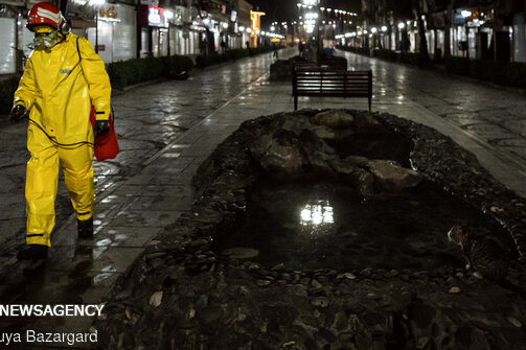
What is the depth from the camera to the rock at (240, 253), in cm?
414.5
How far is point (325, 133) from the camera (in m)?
8.078
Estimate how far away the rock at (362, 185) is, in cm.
581.2
